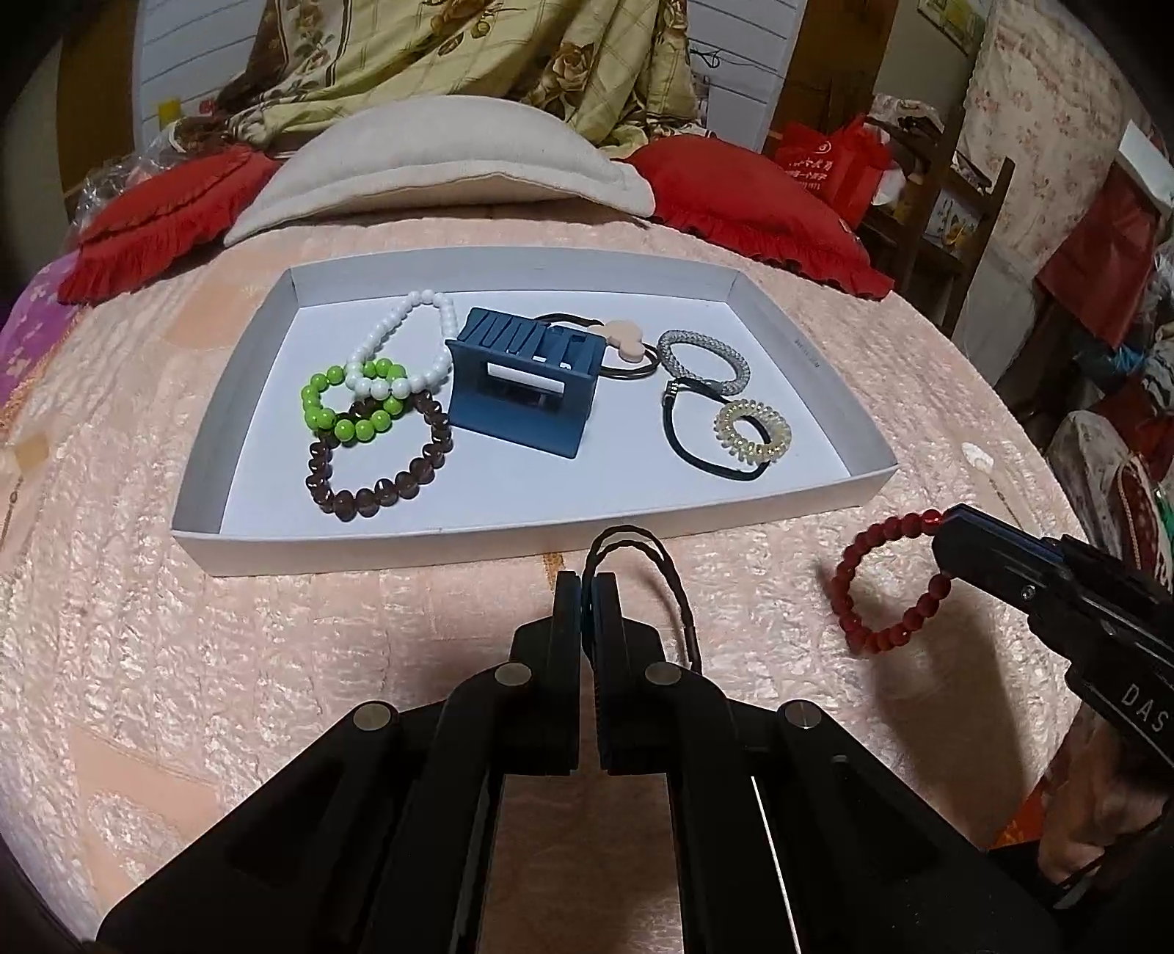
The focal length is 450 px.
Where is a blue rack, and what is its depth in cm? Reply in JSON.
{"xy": [511, 405], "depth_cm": 19.6}
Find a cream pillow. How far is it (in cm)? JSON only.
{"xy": [422, 150], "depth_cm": 31.8}
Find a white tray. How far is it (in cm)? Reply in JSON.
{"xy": [246, 514], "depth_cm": 15.7}
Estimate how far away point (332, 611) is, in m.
0.14
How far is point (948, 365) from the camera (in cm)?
39.9
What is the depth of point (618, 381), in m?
0.24
